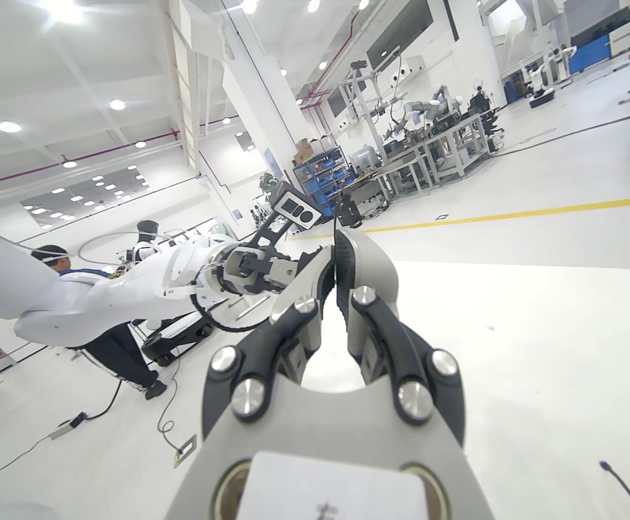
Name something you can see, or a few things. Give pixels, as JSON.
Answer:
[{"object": "zip tie", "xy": [335, 230]}]

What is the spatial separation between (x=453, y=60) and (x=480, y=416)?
7097 millimetres

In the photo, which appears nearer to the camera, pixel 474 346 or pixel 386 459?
pixel 386 459

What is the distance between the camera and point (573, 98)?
4.295m

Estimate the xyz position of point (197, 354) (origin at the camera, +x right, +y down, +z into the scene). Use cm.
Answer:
(-145.2, 118.2, 233.5)

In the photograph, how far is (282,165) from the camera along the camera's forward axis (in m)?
4.632

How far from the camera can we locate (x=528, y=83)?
4927mm

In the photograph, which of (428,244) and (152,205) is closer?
(428,244)

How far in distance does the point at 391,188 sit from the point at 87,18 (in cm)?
528.8

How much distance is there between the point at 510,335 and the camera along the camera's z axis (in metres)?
0.329

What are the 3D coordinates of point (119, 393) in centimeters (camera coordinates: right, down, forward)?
(-227.5, 158.9, 232.5)

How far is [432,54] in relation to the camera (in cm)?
526.9

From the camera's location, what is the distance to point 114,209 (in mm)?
5603

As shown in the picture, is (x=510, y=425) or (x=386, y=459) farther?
(x=510, y=425)

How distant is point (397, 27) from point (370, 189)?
14.496 ft

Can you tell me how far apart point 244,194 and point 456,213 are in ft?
19.460

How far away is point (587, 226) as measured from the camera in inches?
54.35

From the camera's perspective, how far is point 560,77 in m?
4.705
